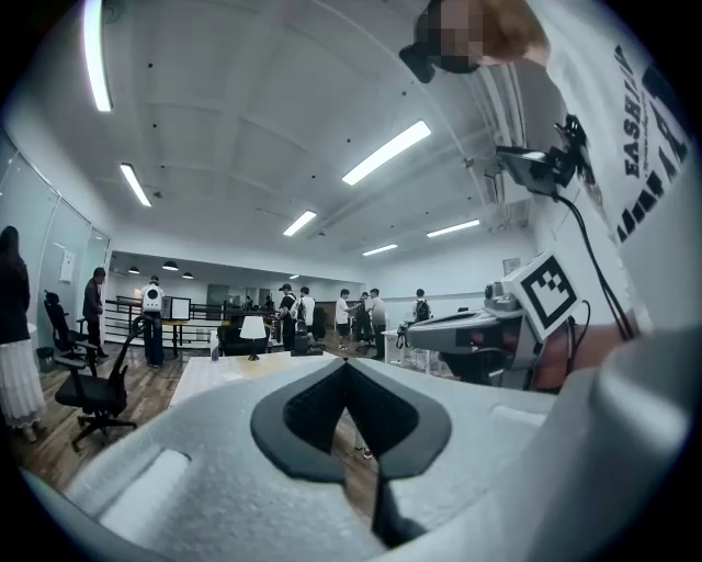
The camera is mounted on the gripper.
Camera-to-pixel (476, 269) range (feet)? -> 12.6
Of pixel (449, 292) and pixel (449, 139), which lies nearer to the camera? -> pixel (449, 139)
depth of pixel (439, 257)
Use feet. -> 15.1
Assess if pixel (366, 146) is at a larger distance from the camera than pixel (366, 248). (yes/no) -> no
